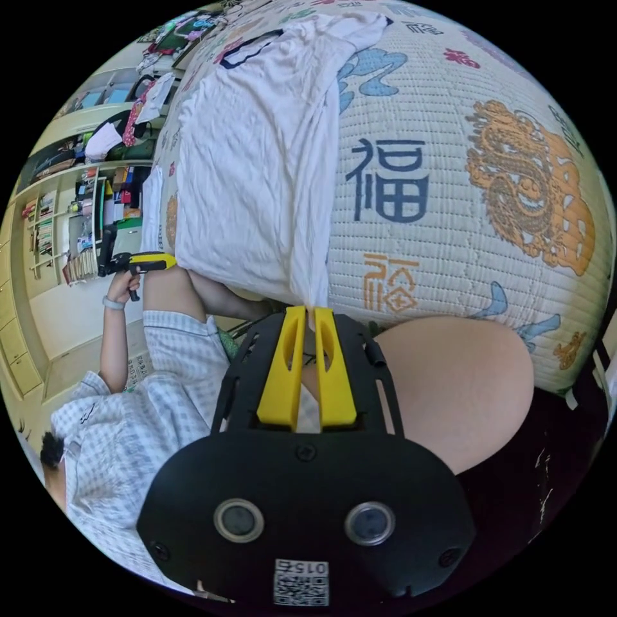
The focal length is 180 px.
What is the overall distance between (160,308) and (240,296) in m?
0.279

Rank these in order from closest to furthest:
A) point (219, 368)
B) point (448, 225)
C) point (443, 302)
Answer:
point (448, 225)
point (443, 302)
point (219, 368)

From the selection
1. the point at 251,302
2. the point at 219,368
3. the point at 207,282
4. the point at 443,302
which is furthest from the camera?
the point at 251,302

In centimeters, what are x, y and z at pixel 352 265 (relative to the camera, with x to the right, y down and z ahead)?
(4.3, -4.7, 16.7)

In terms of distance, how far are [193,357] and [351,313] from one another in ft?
0.971

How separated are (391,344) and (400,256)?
0.266 feet

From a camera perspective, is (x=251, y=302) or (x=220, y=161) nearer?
(x=220, y=161)

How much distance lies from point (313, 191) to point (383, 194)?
6.4 centimetres

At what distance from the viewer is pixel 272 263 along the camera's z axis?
22.5 cm

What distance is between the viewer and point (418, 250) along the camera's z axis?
0.129 m

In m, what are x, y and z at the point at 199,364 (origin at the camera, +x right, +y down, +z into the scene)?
(-0.201, 0.095, 0.292)

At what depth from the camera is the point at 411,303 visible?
0.500ft

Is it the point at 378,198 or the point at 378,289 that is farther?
the point at 378,289

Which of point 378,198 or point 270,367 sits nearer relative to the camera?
point 270,367

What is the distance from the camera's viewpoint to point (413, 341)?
0.147m

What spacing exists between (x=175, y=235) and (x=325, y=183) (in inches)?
17.34

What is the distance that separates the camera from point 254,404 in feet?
0.204

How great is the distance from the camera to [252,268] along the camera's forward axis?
25.0cm

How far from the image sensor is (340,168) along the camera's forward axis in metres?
0.136

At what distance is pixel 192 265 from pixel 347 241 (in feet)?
1.167

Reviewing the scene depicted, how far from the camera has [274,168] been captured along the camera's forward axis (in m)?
0.168

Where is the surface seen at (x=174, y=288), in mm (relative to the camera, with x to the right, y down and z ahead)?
(-333, -63, 376)

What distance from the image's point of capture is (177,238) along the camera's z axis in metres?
0.340
